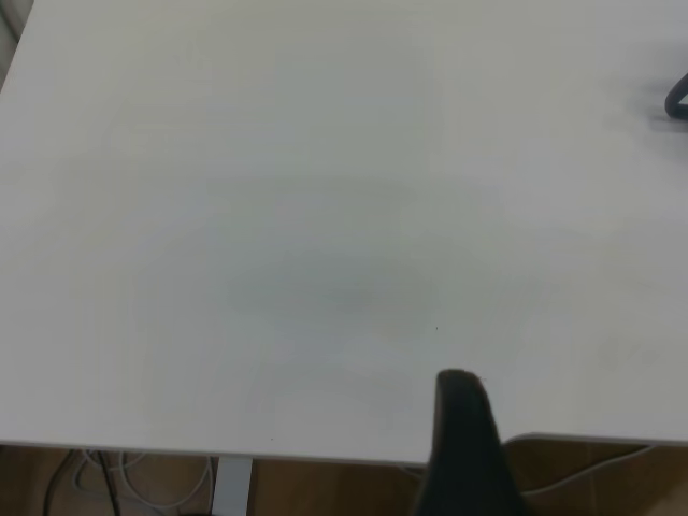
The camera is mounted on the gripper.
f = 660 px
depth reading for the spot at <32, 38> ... 614 mm.
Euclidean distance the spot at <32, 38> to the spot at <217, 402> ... 395 mm.
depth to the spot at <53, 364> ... 481 mm.
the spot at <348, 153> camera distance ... 562 mm.
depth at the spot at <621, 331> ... 494 mm.
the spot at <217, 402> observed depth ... 469 mm.
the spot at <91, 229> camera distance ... 529 mm.
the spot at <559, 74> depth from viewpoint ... 600 mm.
